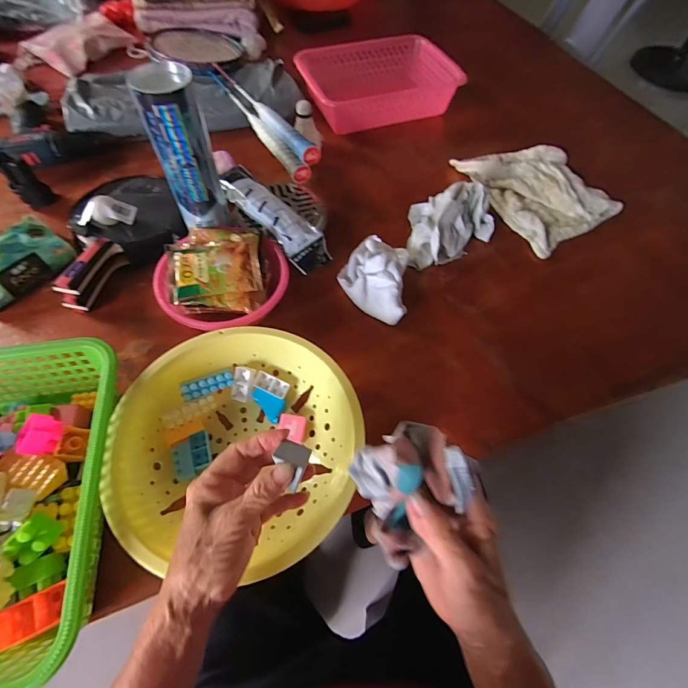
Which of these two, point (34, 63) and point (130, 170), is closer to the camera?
point (130, 170)

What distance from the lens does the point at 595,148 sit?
71.9 cm

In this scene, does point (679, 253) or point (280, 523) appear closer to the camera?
point (280, 523)

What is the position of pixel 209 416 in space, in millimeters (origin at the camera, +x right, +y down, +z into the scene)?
(-161, 87, 441)

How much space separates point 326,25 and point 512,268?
0.895 m

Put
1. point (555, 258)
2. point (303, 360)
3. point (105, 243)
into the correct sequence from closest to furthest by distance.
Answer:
point (303, 360)
point (105, 243)
point (555, 258)

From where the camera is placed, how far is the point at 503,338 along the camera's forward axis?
513mm

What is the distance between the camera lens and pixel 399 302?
0.515 m

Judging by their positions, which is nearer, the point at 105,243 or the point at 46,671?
the point at 46,671

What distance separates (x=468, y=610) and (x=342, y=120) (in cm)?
76.2

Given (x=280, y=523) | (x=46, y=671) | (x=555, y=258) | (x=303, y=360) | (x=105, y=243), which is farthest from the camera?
(x=555, y=258)

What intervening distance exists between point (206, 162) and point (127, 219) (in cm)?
15.7

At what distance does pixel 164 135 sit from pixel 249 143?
35.6cm

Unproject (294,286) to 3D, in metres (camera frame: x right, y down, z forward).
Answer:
(-0.073, -0.084, 0.542)

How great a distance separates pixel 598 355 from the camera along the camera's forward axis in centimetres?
48.5

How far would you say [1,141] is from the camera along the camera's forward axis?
24.29 inches

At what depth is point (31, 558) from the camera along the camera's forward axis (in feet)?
1.061

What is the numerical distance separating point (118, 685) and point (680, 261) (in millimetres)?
1076

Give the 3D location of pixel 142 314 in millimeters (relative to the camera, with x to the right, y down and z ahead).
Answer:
(-284, -42, 518)

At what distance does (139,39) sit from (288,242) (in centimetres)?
84.1

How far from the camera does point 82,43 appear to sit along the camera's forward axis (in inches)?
31.94

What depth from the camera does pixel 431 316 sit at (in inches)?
20.43

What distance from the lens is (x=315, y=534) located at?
0.332 metres
